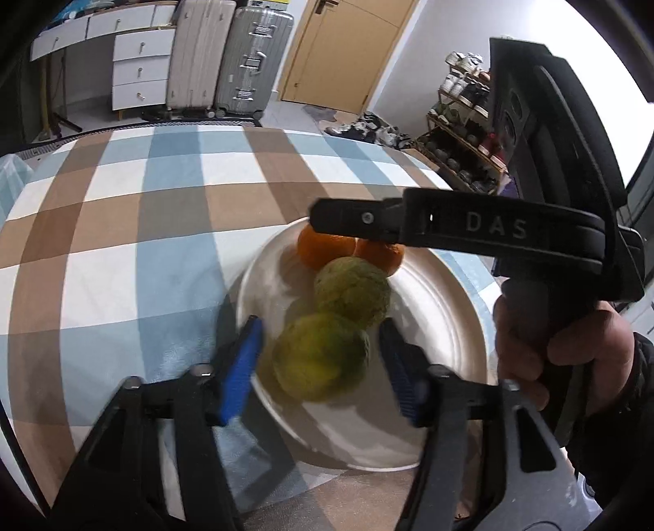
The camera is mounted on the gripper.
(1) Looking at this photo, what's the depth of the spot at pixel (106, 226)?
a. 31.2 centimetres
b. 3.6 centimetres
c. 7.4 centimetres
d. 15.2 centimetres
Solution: d
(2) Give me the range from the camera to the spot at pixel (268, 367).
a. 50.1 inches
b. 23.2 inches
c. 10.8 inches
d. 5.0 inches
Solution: d
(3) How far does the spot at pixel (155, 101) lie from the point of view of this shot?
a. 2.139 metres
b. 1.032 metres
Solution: b
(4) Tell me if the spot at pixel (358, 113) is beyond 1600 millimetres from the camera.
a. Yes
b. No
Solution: a
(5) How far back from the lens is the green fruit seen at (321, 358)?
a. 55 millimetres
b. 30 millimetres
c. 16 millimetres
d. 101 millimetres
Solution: d
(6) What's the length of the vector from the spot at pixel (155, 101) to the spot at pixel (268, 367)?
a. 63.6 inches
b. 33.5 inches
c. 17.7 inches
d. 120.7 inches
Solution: a
